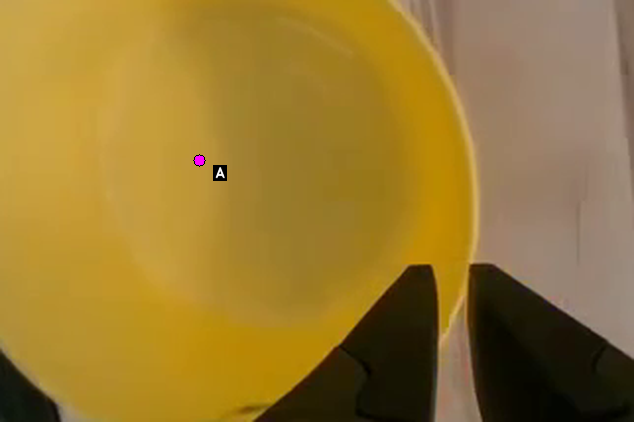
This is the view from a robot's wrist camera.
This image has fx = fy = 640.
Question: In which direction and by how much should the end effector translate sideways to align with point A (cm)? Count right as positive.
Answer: -6.5

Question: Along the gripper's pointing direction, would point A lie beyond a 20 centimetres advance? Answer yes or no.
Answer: No

